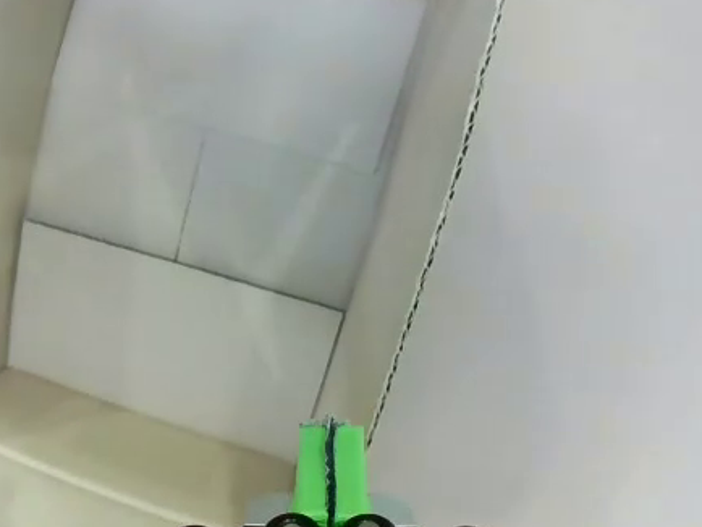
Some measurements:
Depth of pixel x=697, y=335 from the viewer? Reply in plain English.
In camera coordinates, pixel x=697, y=335 has a depth of 39.2 cm.

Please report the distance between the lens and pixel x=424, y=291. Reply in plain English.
The range from the camera to pixel x=424, y=291 is 39.3 cm.

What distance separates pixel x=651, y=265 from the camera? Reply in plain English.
In this image, the depth of pixel x=651, y=265 is roughly 38.5 cm.

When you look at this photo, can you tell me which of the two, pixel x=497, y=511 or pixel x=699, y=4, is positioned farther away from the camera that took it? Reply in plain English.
Of pixel x=497, y=511 and pixel x=699, y=4, the more distant from the viewpoint is pixel x=497, y=511.

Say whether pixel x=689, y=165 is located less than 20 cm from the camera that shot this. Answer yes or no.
No.

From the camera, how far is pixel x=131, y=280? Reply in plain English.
In this image, the depth of pixel x=131, y=280 is roughly 39.6 cm.

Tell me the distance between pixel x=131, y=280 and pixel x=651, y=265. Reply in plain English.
Straight-line distance, pixel x=131, y=280 to pixel x=651, y=265: 37.0 cm.

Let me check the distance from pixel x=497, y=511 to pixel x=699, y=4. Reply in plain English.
Between pixel x=497, y=511 and pixel x=699, y=4, the distance is 41.5 cm.

